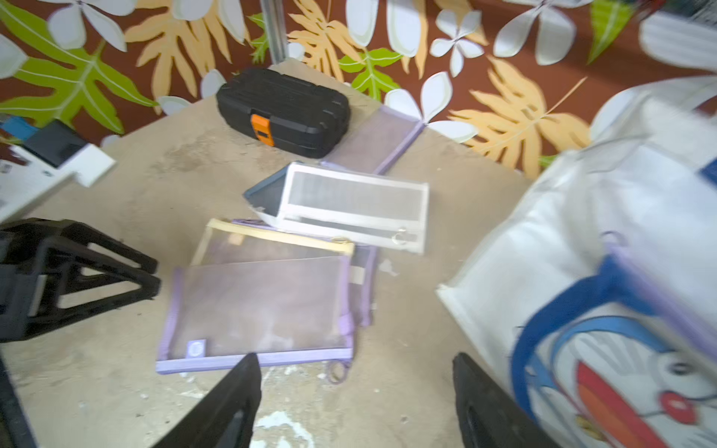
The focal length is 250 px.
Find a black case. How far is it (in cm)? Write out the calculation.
Position in the image: (307, 111)
Endpoints: (218, 91), (345, 131)
Apparent size = sqrt((345 - 218)**2 + (131 - 91)**2) = 133 px
Real size ~ 24.9 cm
Distance = focal length * real size / apparent size = 250 * 24.9 / 133 = 46.8 cm
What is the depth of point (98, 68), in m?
0.462
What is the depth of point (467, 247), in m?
0.395
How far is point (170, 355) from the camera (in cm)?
29.6
